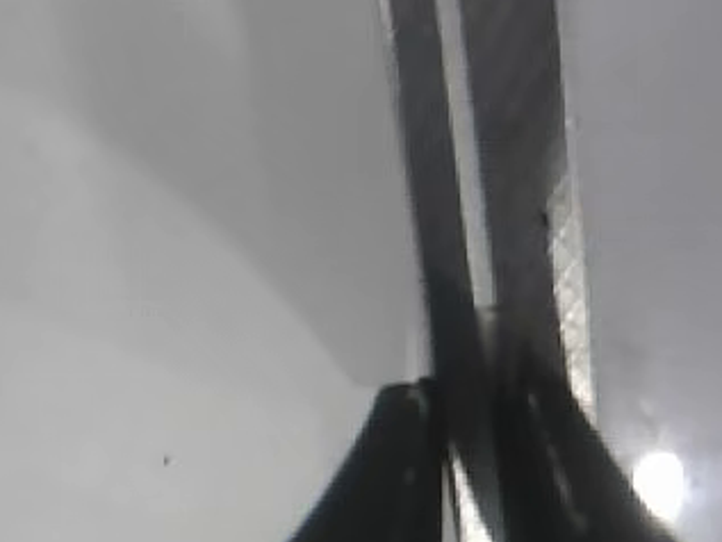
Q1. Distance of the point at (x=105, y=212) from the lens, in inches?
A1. 5.1 in from the camera.

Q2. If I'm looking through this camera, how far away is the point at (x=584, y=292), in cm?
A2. The depth is 13.4 cm.

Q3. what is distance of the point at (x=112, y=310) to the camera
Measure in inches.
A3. Somewhere near 5.4 in.

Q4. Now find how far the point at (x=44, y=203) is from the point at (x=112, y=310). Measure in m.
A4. The distance is about 0.015 m.

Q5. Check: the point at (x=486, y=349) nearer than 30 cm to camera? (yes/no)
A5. yes

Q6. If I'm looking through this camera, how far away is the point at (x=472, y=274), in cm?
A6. It's roughly 13.1 cm from the lens.

